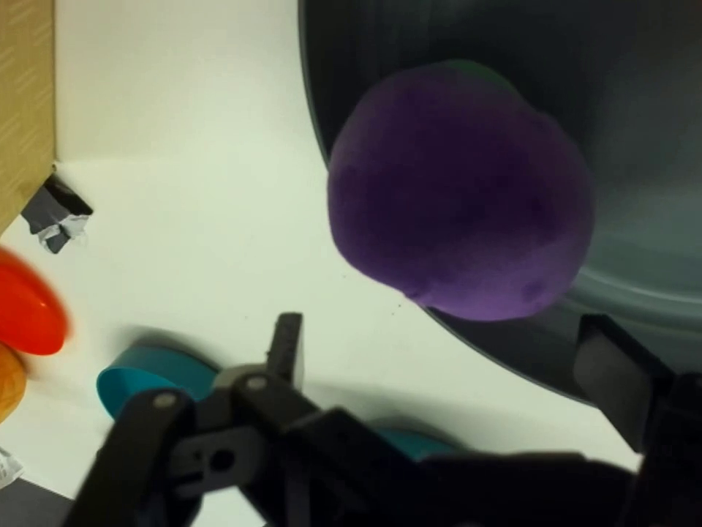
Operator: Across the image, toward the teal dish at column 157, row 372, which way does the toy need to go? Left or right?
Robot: left
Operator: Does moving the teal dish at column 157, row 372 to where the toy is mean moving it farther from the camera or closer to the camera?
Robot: closer
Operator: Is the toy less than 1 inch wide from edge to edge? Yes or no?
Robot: no
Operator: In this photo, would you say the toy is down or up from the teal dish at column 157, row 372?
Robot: up
